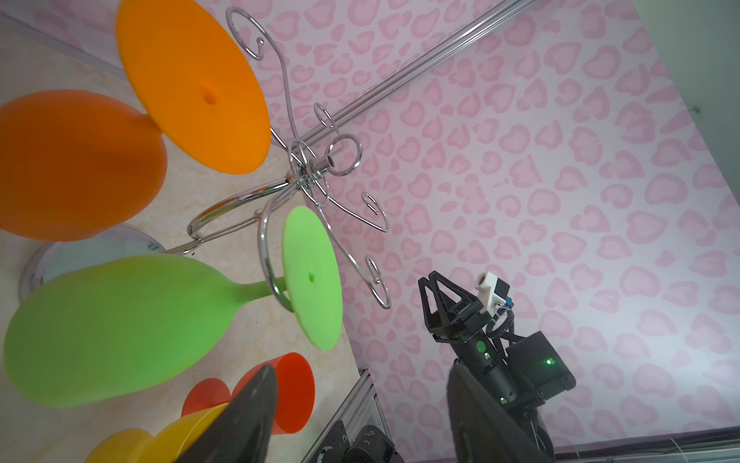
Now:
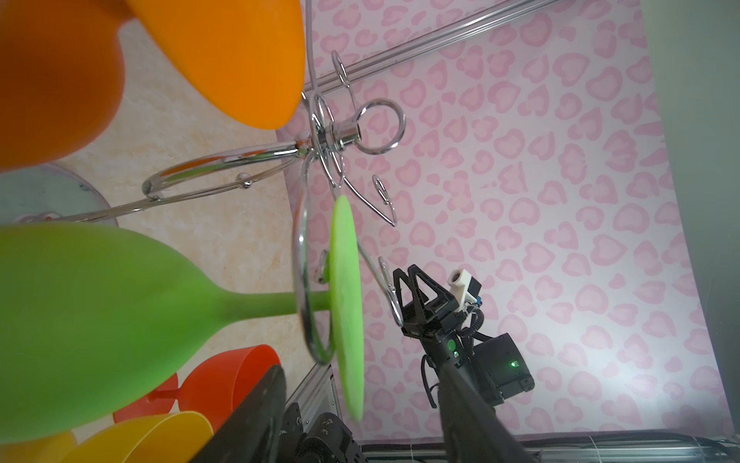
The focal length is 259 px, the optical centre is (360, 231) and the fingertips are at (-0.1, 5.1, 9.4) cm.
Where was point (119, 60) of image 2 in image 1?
[161, 147]
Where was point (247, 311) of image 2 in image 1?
[250, 295]
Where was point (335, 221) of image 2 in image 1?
[286, 221]
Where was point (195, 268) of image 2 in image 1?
[216, 272]
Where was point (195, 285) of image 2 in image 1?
[215, 282]
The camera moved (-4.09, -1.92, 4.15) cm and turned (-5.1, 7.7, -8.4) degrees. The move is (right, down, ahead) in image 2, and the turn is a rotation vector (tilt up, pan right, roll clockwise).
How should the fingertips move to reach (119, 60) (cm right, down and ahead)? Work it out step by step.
Match in image 1: (161, 147)
Lens distortion: small, but non-square pixels can throw off triangulation
Estimated depth ≈ 10.2 cm
Right of the camera ≈ -9.5 cm
Down from the camera ≈ -6.3 cm
From the fingertips = (right, down, depth) - fingertips = (-9.5, -6.3, 10.2) - (-0.1, 5.1, 9.4) = (-9.4, -11.4, 0.8) cm
Would closing now pinch that exact spot? no
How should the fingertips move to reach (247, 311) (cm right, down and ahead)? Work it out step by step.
Match in image 1: (250, 295)
Lens distortion: small
Corrected for the turn = (250, 295) rotated by (5.1, -7.7, 8.4) degrees = (201, 255)
Parallax in y = 255 - 311 = -56 px
Pixels from centre = 255 - 231 = 24 px
Depth = (focal length · move down - pixels from centre · move ahead) / parallax = (259 · (-1.92) - 24 · 4.15) / (-56) = (-497.28 - 99.6) / (-56) = -596.88 / (-56) = 10.7 cm
Right of the camera ≈ -4.7 cm
Down from the camera ≈ 3.1 cm
From the fingertips = (right, down, depth) - fingertips = (-4.7, 3.1, 10.7) - (-0.1, 5.1, 9.4) = (-4.6, -2.0, 1.3) cm
Would closing now pinch that exact spot? no
